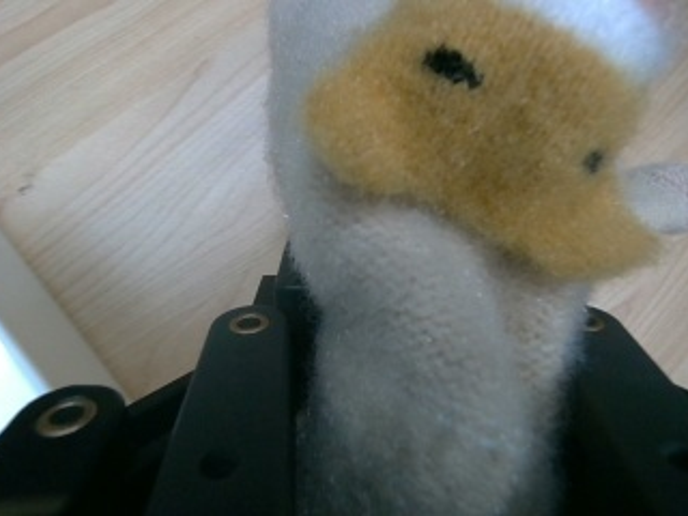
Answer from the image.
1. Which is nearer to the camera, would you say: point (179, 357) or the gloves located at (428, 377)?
The gloves located at (428, 377).
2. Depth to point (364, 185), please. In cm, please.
6.3 cm.
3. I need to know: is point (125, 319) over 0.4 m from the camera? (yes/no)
No.
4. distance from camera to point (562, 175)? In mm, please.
61 mm.
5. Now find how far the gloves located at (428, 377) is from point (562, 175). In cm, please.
3.2 cm.
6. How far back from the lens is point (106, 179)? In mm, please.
218 mm.
